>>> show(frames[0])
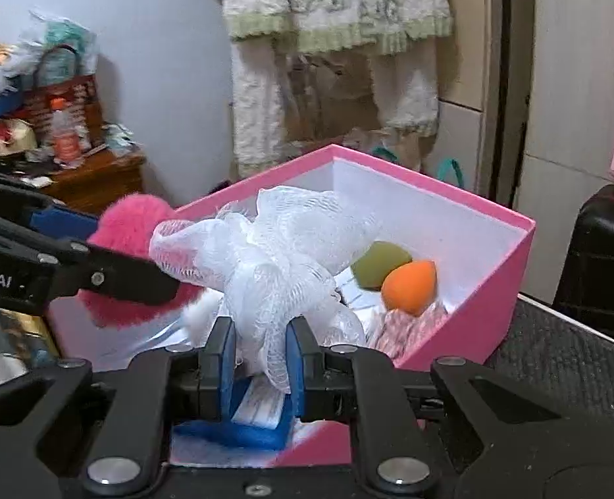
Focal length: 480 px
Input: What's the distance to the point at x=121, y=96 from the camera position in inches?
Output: The point at x=121, y=96 sits about 54.9 inches away.
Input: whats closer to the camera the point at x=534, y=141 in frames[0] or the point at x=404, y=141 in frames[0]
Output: The point at x=534, y=141 in frames[0] is nearer.
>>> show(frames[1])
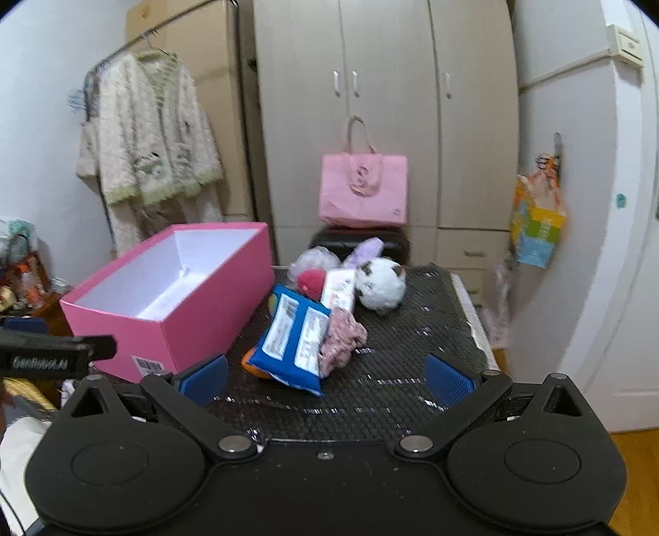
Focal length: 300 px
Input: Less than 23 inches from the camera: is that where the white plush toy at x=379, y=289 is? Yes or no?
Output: Yes.
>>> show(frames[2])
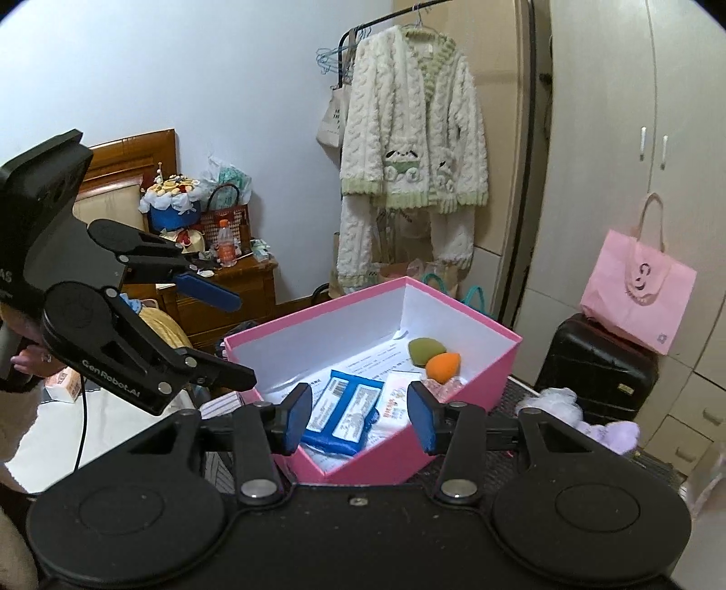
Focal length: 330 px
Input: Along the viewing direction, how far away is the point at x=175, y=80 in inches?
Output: The depth is 38.5 inches.
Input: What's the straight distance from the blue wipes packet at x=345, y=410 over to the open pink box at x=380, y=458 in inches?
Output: It's about 5.3 inches.
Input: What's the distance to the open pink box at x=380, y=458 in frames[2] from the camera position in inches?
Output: Close to 10.3 inches.
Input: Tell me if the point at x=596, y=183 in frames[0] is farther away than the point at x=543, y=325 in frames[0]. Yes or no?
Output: Yes.
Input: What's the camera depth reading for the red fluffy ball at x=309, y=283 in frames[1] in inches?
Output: It's about 18.7 inches away.
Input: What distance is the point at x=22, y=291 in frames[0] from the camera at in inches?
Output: Looks like 5.1 inches.
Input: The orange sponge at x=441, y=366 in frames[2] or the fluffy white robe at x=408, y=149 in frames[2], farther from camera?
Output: That's the fluffy white robe.
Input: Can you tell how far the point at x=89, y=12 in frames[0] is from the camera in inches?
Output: 47.6 inches, roughly.
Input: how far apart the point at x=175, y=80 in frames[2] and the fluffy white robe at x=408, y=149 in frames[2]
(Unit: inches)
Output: approx 39.2 inches
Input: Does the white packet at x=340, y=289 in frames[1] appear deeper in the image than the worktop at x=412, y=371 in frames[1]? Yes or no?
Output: Yes.
